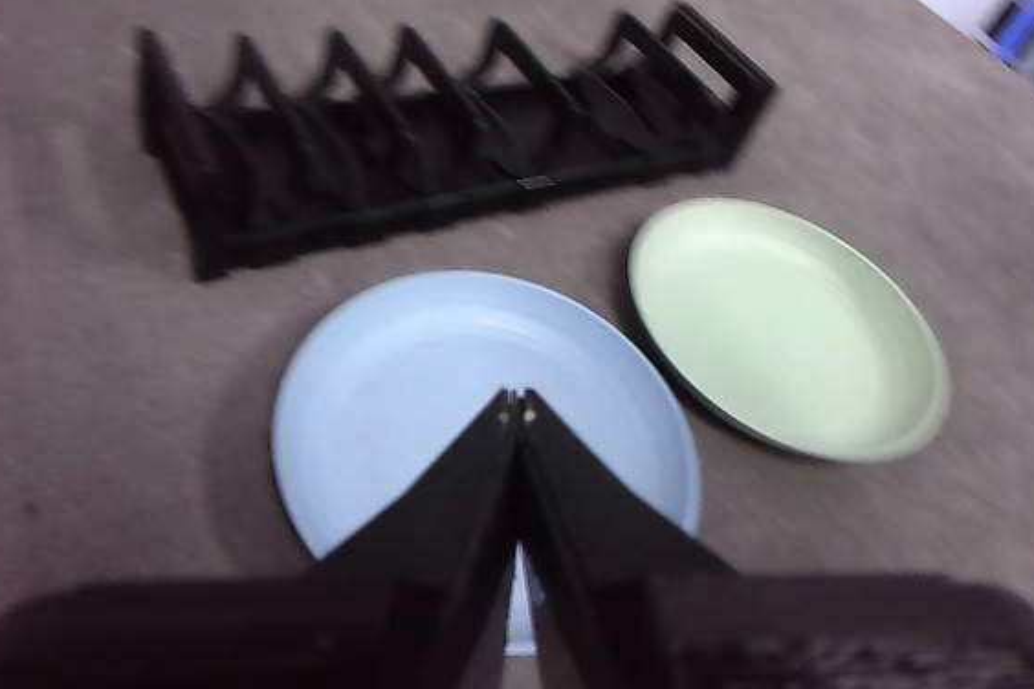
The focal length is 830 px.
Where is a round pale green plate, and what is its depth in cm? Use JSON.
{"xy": [778, 323], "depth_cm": 52.5}
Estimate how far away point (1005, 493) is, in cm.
48.1
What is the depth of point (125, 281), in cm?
41.8
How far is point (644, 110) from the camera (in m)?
0.62
